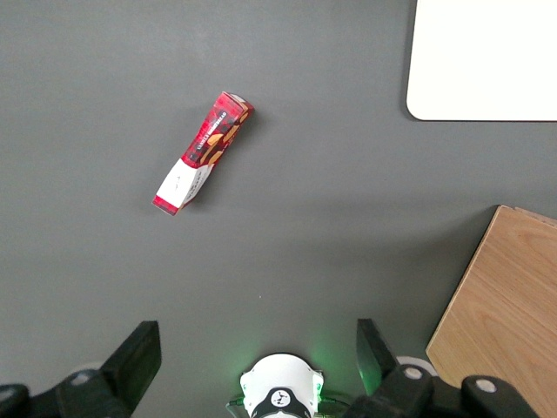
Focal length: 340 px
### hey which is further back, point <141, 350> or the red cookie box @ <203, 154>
The red cookie box @ <203, 154>

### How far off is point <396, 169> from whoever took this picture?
61.5 cm

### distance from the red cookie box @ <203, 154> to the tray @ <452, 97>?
42.8 cm

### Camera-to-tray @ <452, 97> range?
57.2 cm

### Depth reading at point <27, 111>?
59.4 cm

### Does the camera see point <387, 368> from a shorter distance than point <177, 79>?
Yes

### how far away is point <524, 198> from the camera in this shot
63.0 cm

